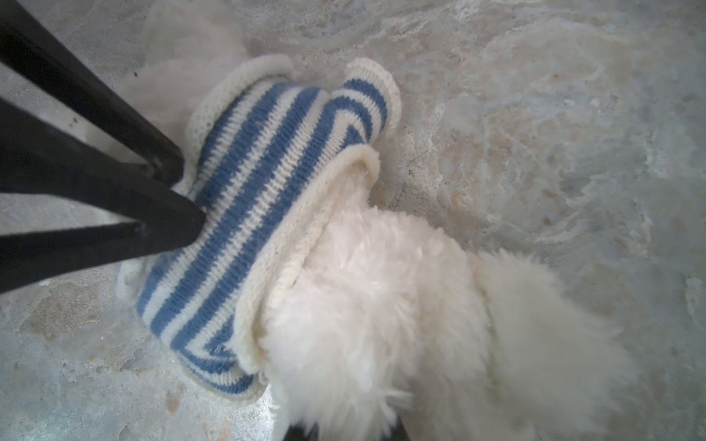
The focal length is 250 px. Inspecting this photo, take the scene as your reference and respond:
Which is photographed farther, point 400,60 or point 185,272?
point 400,60

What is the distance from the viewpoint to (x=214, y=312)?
92 millimetres

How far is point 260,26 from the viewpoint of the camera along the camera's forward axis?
0.218 metres

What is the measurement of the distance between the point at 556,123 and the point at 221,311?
0.229 m

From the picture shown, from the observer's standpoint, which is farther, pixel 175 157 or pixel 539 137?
pixel 539 137

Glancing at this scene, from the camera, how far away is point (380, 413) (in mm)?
69

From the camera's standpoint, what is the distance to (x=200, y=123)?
0.090 metres

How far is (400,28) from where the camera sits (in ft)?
0.659

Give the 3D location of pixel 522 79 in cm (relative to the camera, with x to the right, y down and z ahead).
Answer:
(13.2, -10.6, 17.9)

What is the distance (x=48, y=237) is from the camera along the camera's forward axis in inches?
2.50

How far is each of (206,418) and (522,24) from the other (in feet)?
1.116

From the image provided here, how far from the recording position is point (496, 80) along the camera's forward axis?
181 mm

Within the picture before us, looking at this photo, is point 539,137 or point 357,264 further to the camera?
point 539,137

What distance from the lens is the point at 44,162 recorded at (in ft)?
0.159

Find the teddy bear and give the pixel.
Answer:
(381, 305)

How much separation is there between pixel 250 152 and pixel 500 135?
0.170m

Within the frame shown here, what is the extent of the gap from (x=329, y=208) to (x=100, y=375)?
0.201m

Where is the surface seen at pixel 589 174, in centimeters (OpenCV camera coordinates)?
(16.1, -3.8, 16.0)
